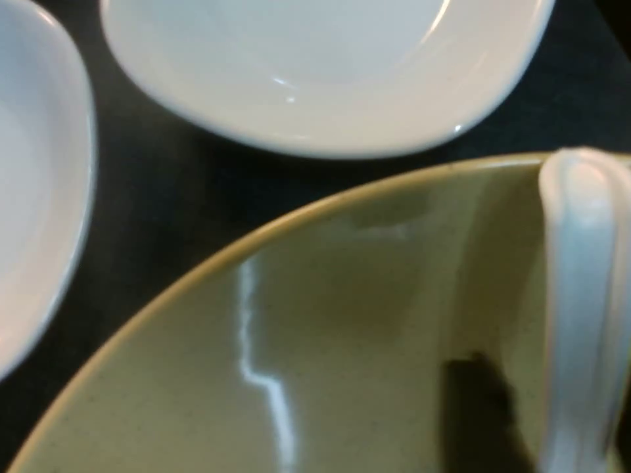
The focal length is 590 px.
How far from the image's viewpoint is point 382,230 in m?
0.12

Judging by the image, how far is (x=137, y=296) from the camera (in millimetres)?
198

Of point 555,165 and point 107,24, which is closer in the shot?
point 555,165

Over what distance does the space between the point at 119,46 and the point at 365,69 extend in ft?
0.25

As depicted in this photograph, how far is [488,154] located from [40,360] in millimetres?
161

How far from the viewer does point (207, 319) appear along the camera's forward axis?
0.13 m

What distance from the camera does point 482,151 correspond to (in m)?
0.19

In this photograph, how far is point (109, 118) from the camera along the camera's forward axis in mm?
209

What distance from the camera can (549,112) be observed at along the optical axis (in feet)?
0.61

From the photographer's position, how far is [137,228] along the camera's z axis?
202 millimetres

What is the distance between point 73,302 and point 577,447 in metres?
0.16

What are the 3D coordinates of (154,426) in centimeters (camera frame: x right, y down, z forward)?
(-3.7, 4.4, 14.0)

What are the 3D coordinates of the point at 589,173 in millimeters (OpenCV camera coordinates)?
(48, -11, 103)

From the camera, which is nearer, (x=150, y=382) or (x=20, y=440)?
(x=150, y=382)

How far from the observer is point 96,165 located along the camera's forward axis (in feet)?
0.68

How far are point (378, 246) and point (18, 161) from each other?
0.450 ft

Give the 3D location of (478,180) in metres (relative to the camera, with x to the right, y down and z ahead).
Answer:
(0.031, -0.011, 0.114)

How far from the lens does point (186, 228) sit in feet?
0.66

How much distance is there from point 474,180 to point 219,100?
0.320ft

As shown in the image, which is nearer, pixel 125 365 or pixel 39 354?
pixel 125 365

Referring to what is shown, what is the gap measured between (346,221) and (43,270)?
0.379ft
